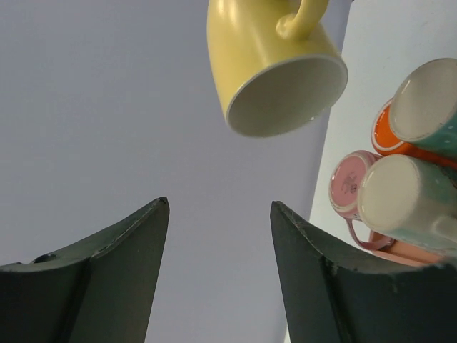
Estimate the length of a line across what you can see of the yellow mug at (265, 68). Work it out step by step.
Real span ≈ 8.4 cm
Opposite edges: (211, 68), (346, 68)
Span in pixels = 346 − 211 = 135 px
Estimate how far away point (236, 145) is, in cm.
65.1
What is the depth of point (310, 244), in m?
0.087
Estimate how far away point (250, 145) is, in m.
0.659
